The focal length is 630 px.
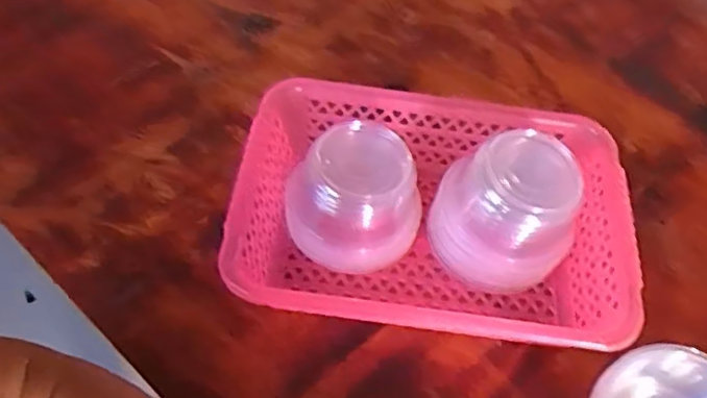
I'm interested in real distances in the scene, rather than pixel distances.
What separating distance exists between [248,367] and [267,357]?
1.6 cm

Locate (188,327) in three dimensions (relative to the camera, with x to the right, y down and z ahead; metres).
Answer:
(-0.130, 0.101, 0.495)

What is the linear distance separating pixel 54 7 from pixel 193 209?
332 millimetres

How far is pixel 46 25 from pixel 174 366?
0.439m

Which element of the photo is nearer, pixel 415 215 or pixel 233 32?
pixel 415 215

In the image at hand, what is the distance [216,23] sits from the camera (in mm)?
707

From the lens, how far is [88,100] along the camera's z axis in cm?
63.2

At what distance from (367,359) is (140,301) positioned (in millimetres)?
191

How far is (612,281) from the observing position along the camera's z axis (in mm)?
483

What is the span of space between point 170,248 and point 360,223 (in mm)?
168

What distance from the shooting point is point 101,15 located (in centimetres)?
69.9

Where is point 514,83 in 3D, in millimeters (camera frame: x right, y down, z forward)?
(176, -126, 689)

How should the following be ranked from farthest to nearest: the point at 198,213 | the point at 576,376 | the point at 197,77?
the point at 197,77
the point at 198,213
the point at 576,376

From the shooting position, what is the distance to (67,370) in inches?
15.36

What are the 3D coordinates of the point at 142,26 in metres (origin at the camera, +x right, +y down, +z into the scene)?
(-0.232, -0.190, 0.692)

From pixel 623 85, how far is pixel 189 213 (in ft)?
1.598

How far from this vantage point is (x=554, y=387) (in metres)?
0.505

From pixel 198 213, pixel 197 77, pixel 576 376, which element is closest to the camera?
pixel 576 376

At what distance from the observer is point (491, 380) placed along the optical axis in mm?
497

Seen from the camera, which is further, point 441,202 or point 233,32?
point 233,32

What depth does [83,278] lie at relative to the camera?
53.1cm

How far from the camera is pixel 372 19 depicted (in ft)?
2.279

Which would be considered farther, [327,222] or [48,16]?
[48,16]
